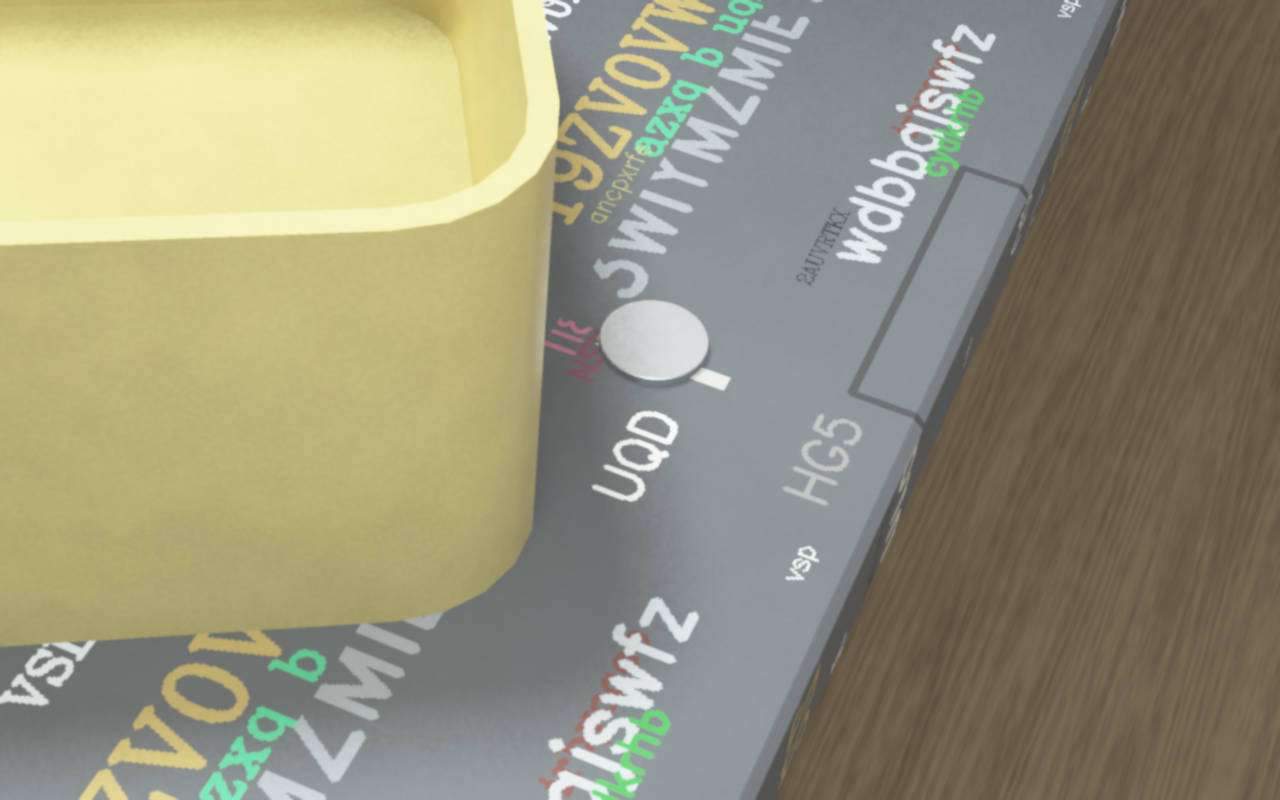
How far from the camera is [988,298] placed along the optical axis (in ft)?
1.355

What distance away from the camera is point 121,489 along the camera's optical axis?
30.5cm

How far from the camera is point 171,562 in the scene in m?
0.318

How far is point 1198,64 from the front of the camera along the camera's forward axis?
1477mm

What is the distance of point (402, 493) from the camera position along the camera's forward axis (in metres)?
0.314

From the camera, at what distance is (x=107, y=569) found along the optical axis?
1.042 feet

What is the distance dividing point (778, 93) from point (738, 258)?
1.97 inches

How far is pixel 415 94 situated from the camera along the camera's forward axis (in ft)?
1.375

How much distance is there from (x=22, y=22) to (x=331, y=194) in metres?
0.080

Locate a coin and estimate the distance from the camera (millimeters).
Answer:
(653, 343), 379 millimeters

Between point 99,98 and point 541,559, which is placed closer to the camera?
point 541,559

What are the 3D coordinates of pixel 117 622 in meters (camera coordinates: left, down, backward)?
(0.080, 0.034, -0.327)

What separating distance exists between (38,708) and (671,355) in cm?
12.4

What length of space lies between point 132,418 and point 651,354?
11.1 cm

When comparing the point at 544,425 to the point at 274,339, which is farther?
the point at 544,425

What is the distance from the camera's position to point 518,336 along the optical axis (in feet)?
1.001

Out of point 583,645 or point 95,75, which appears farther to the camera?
point 95,75

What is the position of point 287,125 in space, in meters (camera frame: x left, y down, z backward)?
(0.068, -0.053, -0.410)
